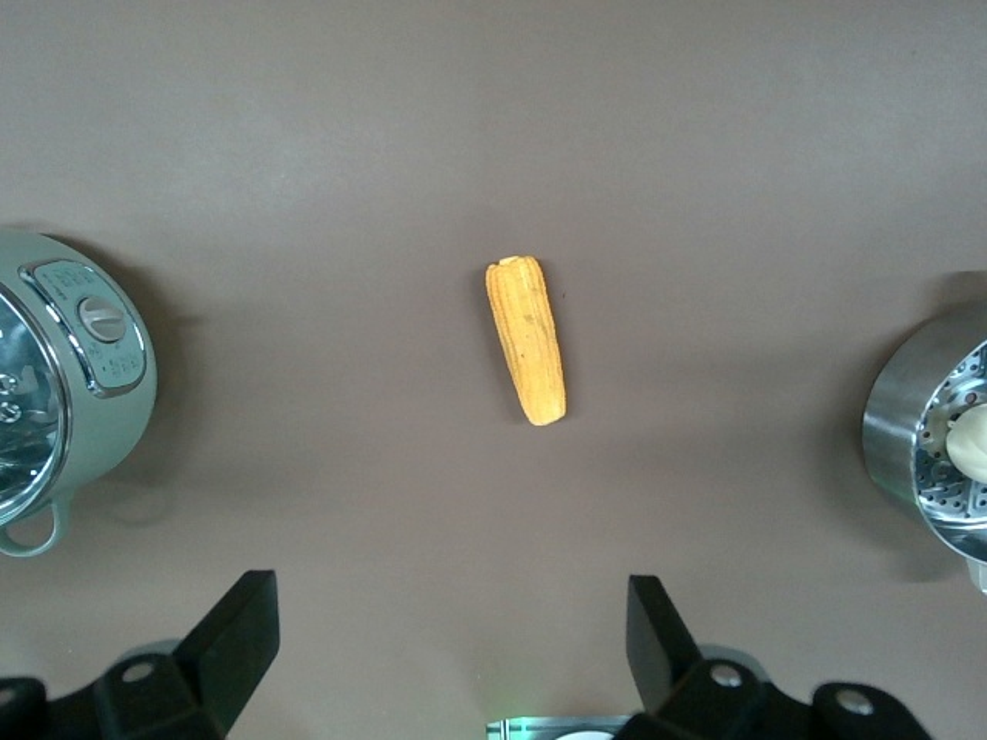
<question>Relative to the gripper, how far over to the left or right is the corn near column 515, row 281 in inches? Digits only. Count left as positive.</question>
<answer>-1.2</answer>
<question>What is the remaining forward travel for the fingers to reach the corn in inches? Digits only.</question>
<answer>14.3</answer>
